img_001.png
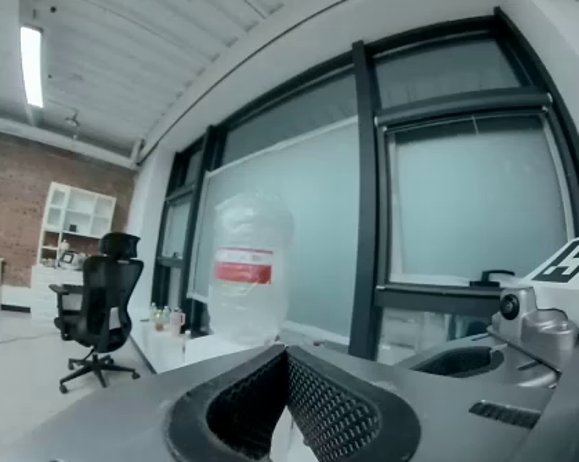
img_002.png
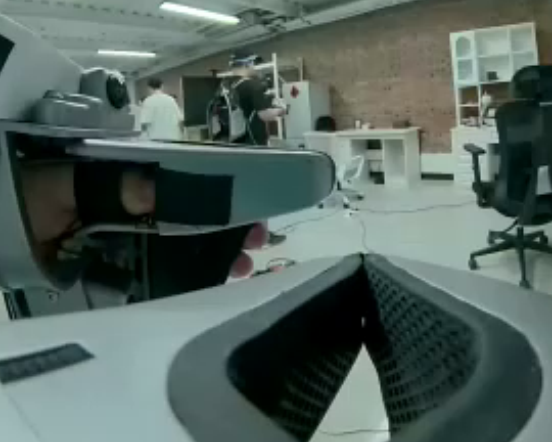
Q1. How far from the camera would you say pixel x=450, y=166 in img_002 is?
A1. 139.2 inches

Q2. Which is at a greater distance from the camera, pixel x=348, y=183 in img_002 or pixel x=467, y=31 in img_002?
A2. Pixel x=348, y=183 in img_002

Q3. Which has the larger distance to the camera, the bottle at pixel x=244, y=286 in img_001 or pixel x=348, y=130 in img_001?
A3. Pixel x=348, y=130 in img_001

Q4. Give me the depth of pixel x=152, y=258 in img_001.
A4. 93.8 inches

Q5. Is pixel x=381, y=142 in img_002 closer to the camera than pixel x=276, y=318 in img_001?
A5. No

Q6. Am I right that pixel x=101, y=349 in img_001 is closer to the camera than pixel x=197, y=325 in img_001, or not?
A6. Yes

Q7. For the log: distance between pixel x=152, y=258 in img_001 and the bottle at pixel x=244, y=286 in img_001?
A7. 96.2 inches

